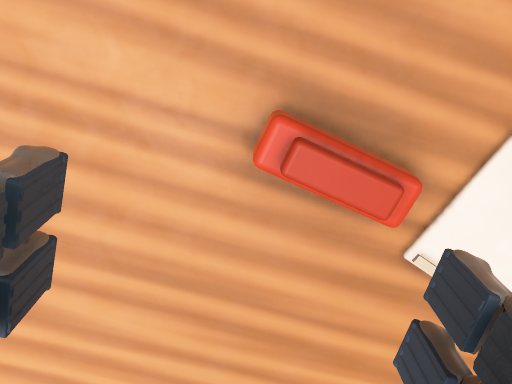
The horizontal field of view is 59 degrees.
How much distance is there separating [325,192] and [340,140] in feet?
0.15

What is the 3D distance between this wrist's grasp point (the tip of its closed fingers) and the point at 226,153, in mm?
227

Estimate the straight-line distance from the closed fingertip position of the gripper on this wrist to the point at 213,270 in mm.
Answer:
263

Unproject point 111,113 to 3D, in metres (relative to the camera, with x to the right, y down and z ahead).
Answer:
(-0.114, -0.062, 0.355)

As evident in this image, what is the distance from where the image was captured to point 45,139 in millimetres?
362

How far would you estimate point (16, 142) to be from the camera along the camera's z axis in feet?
1.19

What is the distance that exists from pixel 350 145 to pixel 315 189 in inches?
1.84

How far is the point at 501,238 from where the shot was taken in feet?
1.26

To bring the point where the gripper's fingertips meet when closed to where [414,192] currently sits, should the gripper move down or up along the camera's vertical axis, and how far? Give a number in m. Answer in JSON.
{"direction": "up", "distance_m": 0.024}

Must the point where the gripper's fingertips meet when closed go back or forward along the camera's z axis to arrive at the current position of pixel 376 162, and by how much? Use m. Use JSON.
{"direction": "forward", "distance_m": 0.189}

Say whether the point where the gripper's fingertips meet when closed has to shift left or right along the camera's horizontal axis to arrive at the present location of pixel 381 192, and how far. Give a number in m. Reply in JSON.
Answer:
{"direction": "right", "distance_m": 0.094}

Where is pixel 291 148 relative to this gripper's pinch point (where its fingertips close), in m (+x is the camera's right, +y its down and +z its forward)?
(0.028, -0.055, 0.170)

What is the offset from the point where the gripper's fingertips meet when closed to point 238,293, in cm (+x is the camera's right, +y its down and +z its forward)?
(-1.3, 6.9, 26.5)

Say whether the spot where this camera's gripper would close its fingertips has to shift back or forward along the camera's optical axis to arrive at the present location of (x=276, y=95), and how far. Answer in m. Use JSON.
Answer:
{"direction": "forward", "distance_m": 0.204}

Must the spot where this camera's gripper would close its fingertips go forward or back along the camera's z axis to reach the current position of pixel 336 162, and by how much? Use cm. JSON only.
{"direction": "forward", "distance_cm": 17.0}

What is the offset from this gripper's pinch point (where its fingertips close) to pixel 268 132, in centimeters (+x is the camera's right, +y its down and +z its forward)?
(1.3, -6.8, 18.1)

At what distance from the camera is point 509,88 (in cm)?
34.9

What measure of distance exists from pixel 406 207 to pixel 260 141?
12.3 centimetres

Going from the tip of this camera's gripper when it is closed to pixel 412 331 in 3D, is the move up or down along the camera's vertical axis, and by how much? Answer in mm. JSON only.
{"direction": "down", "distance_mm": 22}

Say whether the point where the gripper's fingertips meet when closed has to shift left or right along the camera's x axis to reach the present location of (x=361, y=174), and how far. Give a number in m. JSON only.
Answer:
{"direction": "right", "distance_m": 0.078}
